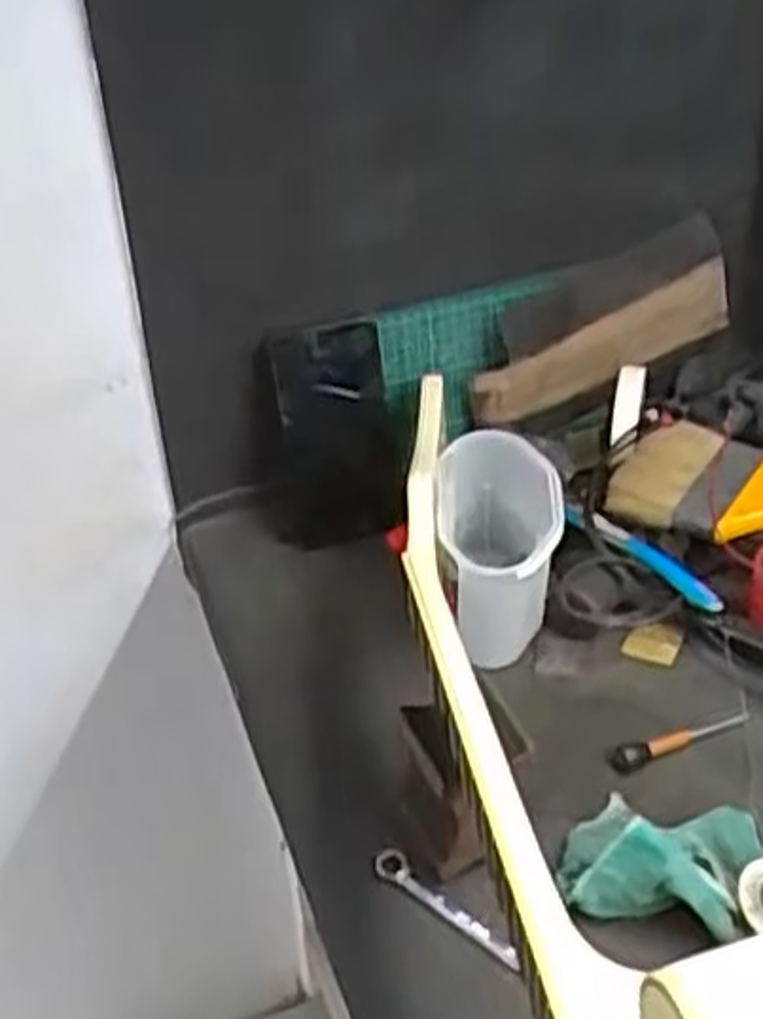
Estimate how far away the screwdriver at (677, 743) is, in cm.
82.0
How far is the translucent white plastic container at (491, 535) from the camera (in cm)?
87.9
